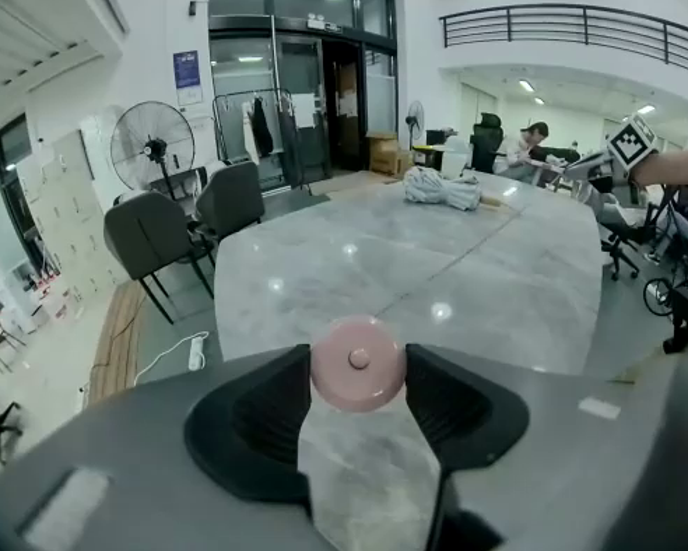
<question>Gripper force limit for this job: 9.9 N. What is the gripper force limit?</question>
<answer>9.9 N</answer>
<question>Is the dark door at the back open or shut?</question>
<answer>The dark door at the back is open.</answer>
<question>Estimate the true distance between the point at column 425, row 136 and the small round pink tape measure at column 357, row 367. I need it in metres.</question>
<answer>4.88</answer>
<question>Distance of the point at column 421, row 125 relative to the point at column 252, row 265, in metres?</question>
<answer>4.57</answer>
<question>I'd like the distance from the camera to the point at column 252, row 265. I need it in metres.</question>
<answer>0.38</answer>
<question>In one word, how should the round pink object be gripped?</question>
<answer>Gently</answer>
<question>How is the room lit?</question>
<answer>The room is lit by bright white ceiling lights that reflect off the tabletop.</answer>
